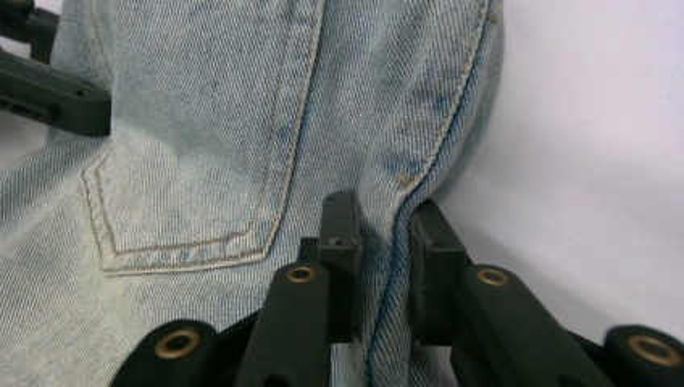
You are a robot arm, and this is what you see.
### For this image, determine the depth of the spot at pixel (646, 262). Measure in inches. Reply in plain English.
Relative to the camera, the spot at pixel (646, 262) sits at a depth of 3.9 inches.

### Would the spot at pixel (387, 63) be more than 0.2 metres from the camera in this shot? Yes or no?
No

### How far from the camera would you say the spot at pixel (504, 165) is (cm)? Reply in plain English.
The estimated depth of the spot at pixel (504, 165) from the camera is 12.0 centimetres.

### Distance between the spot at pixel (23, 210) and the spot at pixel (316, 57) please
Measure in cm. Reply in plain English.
In the real scene, the spot at pixel (23, 210) and the spot at pixel (316, 57) are separated by 18.4 centimetres, point to point.

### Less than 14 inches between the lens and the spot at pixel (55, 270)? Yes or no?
Yes

